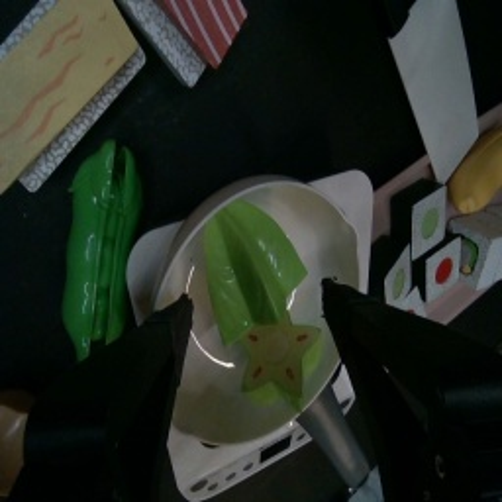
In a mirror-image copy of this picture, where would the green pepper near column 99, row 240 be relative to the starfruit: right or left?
right
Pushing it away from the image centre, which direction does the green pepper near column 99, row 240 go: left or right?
left
